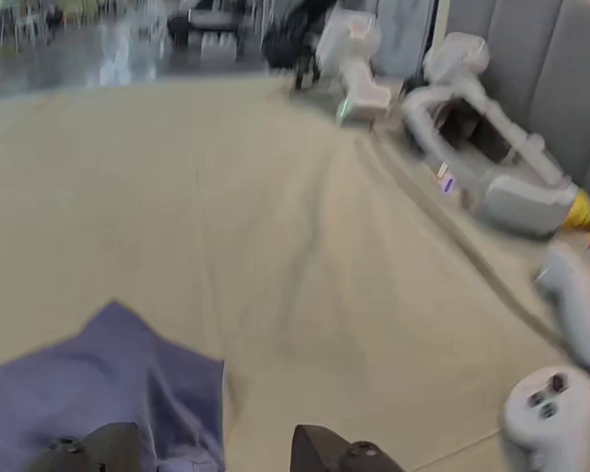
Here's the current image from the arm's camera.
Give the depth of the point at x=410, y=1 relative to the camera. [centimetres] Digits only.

221.7

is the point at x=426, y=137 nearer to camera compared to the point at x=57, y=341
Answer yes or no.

No

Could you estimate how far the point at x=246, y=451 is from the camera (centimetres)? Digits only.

17.0

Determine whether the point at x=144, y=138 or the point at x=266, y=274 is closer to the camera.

point at x=266, y=274

